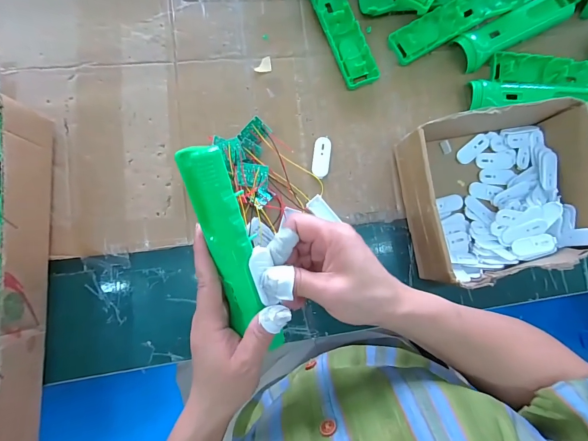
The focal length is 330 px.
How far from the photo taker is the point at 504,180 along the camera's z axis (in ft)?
1.325

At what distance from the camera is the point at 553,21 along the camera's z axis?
0.412 metres

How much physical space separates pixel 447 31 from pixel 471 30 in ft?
0.168

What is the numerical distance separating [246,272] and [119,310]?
219 mm

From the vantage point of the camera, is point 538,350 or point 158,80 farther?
point 158,80

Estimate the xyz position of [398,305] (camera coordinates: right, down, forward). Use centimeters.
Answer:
(7.6, 6.1, 23.4)

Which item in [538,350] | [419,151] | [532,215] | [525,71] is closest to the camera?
[538,350]

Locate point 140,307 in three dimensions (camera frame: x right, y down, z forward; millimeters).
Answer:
(-170, 98, 378)

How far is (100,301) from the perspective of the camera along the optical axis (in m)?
0.375

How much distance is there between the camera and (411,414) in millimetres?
227

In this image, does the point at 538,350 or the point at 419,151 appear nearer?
the point at 538,350

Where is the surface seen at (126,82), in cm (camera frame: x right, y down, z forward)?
(-19.9, -16.5, 40.5)

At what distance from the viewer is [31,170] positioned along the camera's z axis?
343mm

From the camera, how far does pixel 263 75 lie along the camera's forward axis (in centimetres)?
41.2

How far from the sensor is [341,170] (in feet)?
1.314

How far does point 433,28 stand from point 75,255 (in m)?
0.502

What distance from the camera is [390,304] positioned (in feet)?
0.758

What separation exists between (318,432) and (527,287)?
0.324 meters

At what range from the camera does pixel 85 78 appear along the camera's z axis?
404 millimetres

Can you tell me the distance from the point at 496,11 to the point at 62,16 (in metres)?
0.541

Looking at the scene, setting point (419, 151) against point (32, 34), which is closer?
point (419, 151)

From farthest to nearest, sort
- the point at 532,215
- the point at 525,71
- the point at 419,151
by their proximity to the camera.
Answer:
the point at 525,71, the point at 532,215, the point at 419,151

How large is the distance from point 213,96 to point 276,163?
0.381ft
